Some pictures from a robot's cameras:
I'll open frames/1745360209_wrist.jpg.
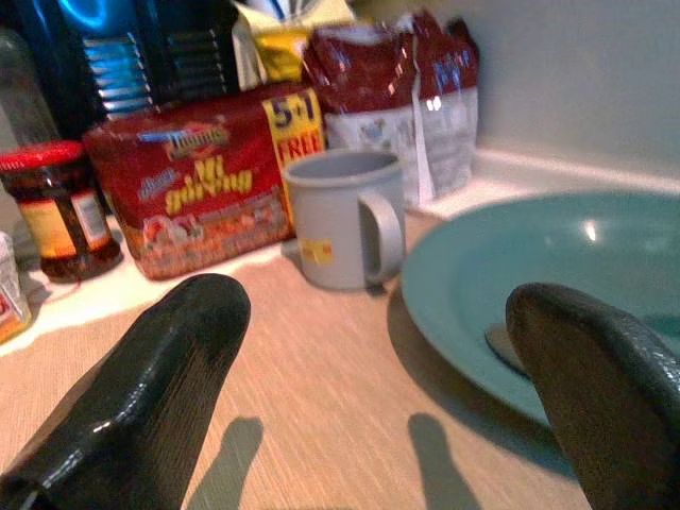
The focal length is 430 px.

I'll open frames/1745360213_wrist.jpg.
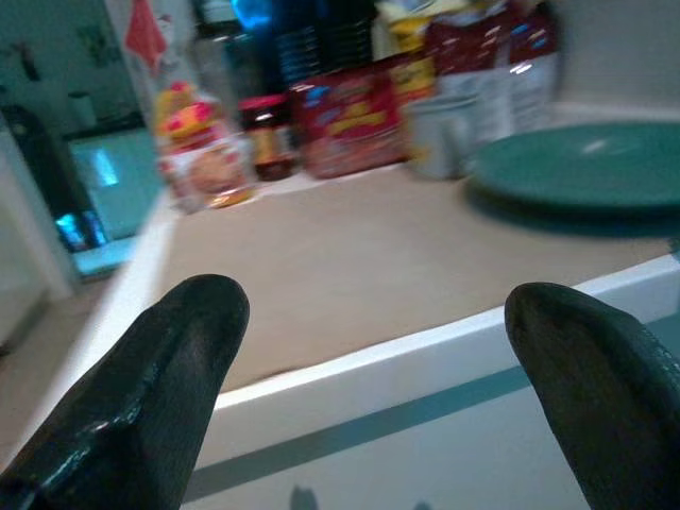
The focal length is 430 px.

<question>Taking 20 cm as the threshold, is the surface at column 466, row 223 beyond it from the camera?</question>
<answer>Yes.</answer>
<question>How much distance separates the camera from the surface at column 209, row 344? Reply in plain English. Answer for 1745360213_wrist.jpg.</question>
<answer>The camera is 8.1 cm from the surface at column 209, row 344.</answer>
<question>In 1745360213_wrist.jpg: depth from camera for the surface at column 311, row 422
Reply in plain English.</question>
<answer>21.2 cm.</answer>
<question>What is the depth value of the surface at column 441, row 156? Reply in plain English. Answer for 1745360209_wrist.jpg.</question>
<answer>41.0 cm.</answer>
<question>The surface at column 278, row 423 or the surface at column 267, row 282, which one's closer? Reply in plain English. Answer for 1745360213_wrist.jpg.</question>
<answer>The closer one is the surface at column 278, row 423.</answer>
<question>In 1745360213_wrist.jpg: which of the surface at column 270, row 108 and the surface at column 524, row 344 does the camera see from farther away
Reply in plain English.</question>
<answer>It's the surface at column 270, row 108.</answer>
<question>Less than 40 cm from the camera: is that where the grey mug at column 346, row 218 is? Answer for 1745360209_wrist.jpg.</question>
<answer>Yes.</answer>
